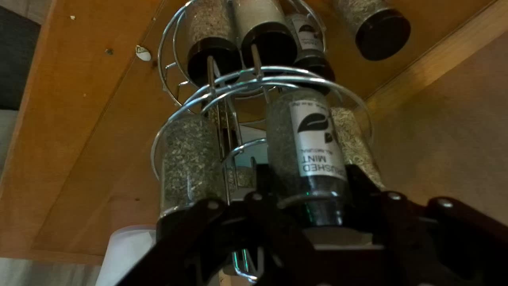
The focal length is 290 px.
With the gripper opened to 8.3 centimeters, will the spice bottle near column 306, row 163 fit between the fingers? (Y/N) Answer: Y
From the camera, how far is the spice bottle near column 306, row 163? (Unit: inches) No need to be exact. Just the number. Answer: 6
